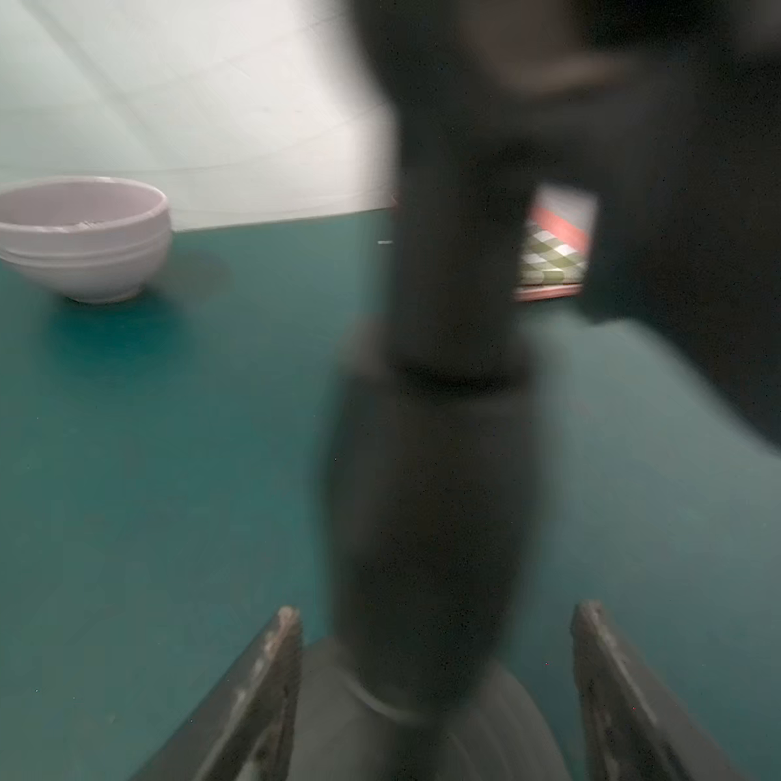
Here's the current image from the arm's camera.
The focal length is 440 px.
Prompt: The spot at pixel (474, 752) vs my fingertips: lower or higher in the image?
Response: Lower.

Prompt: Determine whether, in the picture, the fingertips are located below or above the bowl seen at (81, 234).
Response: Below.

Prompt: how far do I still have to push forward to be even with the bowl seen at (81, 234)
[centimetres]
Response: 24.5 cm.

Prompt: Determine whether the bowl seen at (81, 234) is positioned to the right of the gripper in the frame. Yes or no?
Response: No.

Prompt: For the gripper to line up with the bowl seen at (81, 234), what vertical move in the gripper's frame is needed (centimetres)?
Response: 4.0 cm up.

